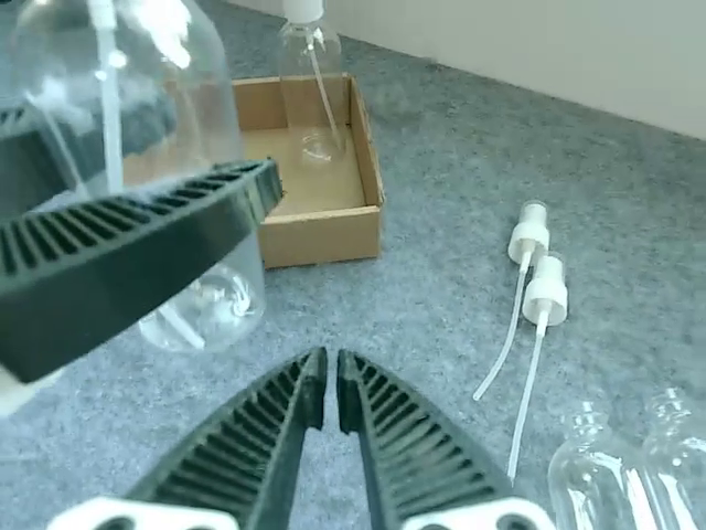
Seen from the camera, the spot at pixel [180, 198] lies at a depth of 10 cm.
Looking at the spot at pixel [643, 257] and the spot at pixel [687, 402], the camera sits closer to the spot at pixel [687, 402].
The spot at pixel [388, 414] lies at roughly 10 cm from the camera.
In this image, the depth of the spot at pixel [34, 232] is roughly 9 cm.
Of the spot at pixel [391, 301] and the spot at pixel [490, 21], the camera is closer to the spot at pixel [391, 301].
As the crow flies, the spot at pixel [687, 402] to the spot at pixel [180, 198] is 26 cm.
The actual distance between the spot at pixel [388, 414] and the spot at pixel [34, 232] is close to 8 cm.
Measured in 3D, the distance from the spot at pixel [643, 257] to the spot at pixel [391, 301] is 16 cm.
